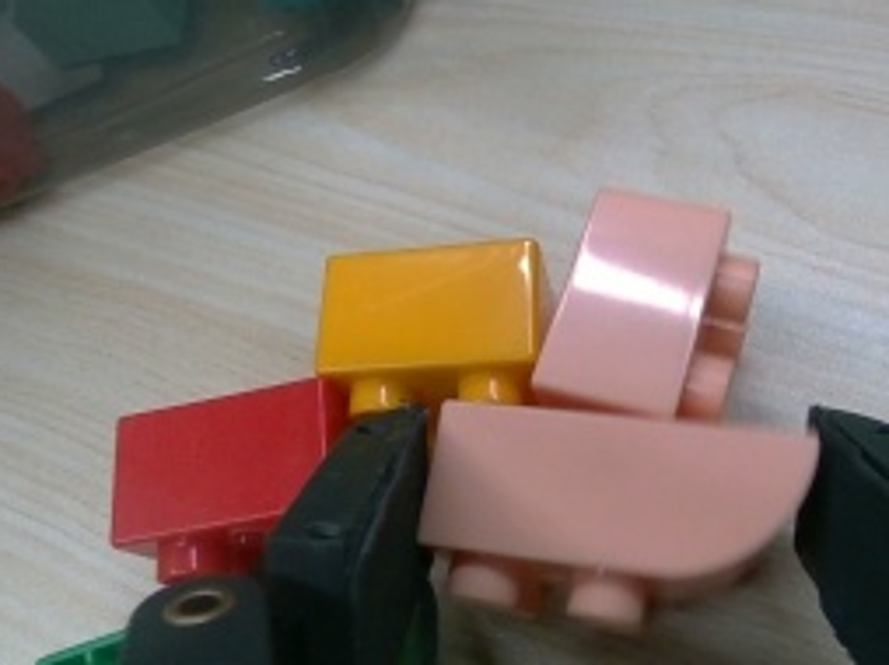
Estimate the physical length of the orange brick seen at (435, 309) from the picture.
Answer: Around 3.2 cm.
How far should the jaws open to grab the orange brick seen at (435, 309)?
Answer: Around 2.2 cm.
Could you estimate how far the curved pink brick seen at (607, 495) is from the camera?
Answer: Around 8.0 cm.
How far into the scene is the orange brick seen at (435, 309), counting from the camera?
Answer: Around 10.6 cm.
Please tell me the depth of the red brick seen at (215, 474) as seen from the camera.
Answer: Around 10.3 cm.
